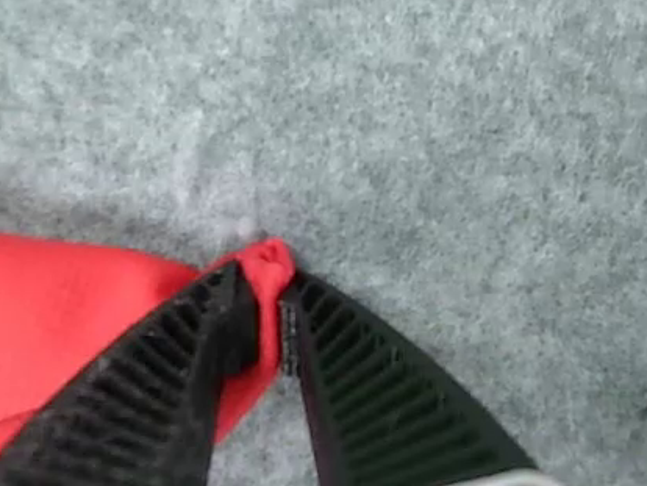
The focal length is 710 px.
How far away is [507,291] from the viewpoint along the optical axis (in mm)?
131

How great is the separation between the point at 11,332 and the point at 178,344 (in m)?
0.030

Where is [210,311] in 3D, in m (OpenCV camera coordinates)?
(-0.017, 0.010, 0.107)

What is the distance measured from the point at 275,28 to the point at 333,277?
0.146 feet

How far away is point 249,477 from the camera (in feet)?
0.440

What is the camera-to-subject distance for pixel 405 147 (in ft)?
0.403

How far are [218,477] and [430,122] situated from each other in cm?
7.5

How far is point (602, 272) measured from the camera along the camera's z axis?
5.19 inches

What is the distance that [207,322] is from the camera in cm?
10.5

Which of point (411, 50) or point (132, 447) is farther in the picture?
point (411, 50)

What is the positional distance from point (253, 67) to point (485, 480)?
0.237 ft

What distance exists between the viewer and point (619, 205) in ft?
0.423

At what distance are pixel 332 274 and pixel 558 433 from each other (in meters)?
0.054

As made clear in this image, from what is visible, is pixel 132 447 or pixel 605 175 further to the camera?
pixel 605 175

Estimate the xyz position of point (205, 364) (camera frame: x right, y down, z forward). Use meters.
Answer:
(-0.017, 0.017, 0.101)

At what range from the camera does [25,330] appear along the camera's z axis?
4.54 inches

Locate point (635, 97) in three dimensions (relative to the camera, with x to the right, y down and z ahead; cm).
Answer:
(5.5, -2.6, 12.4)

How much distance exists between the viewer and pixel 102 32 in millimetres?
113

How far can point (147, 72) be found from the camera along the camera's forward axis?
0.379 ft

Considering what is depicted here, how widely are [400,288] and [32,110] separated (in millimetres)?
70
